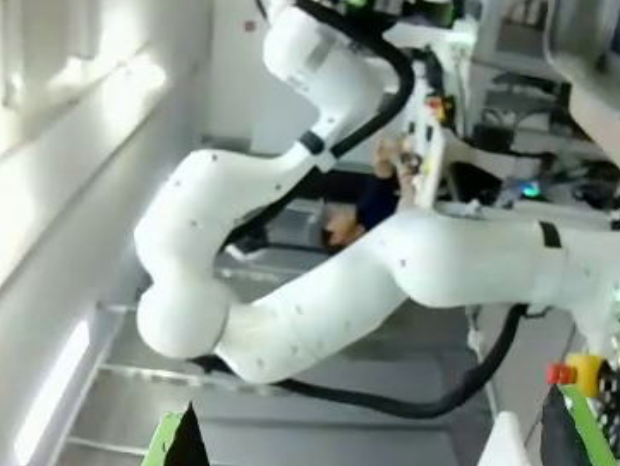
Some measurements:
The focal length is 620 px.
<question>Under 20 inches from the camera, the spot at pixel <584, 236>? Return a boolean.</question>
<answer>False</answer>
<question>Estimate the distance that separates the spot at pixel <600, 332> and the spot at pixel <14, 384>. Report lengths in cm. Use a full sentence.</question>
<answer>The spot at pixel <14, 384> lies at a distance from the spot at pixel <600, 332> of about 263.3 centimeters.</answer>
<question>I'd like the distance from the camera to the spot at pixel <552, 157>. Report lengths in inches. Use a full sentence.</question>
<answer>The spot at pixel <552, 157> lies at roughly 96.3 inches from the camera.</answer>
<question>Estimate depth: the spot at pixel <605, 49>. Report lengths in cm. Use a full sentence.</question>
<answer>The spot at pixel <605, 49> is at a depth of 71.8 centimeters.</answer>
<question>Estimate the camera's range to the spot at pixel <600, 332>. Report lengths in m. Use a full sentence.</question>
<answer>The camera sees the spot at pixel <600, 332> at a depth of 0.798 meters.</answer>
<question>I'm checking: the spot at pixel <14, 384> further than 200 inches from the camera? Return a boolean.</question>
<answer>False</answer>
